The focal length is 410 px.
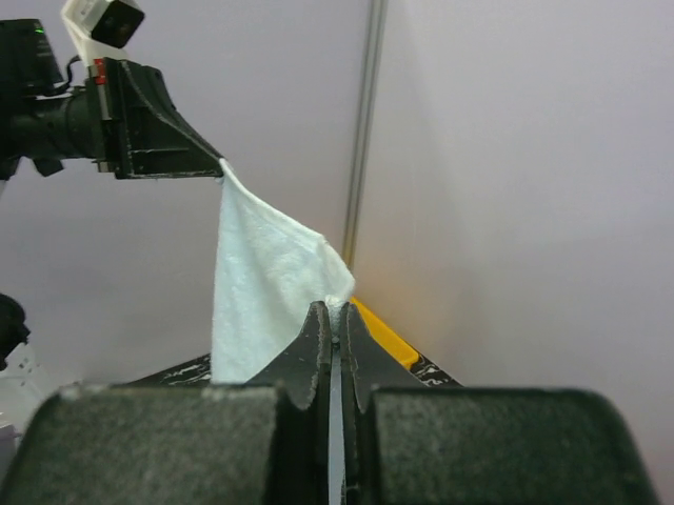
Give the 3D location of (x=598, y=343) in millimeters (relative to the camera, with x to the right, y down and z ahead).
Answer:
(461, 155, 732)

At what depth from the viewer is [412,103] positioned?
94.0cm

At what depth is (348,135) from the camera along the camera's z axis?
1058mm

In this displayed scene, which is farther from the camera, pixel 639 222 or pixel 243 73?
pixel 243 73

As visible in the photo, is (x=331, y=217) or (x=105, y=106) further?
(x=331, y=217)

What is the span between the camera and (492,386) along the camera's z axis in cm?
94.2

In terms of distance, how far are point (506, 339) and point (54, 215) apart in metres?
0.921

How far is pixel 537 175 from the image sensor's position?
2.469 feet

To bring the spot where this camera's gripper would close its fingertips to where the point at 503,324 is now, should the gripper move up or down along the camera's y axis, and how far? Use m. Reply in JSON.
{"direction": "down", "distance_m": 0.125}

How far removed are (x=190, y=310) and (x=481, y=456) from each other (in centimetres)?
104.3

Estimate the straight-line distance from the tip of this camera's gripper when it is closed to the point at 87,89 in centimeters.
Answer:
31.7

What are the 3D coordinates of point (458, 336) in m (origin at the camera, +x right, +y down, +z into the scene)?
(0.281, 0.190, 0.988)

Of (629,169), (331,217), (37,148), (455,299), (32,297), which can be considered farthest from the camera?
(331,217)

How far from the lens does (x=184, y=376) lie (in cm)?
94.8

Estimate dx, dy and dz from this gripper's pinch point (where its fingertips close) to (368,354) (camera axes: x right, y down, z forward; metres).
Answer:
(0.008, 0.003, -0.055)

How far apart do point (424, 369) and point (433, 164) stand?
0.511 metres

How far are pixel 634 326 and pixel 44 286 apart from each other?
1.063m

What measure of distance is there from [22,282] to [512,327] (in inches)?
37.85

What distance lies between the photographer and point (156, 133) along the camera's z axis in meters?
0.359

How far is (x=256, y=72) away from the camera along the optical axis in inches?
33.40

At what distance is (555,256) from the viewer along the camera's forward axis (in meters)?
0.759

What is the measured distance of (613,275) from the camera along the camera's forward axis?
68.9cm

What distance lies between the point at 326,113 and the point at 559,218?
570 millimetres

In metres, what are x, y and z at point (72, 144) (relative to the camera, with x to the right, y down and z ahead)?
(-0.241, -0.101, 0.365)

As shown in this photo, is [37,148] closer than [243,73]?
Yes

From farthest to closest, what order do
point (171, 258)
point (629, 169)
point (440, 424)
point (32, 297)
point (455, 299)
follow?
point (455, 299) → point (171, 258) → point (32, 297) → point (629, 169) → point (440, 424)

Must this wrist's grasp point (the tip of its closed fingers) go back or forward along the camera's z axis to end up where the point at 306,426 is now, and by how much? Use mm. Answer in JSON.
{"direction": "back", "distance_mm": 101}
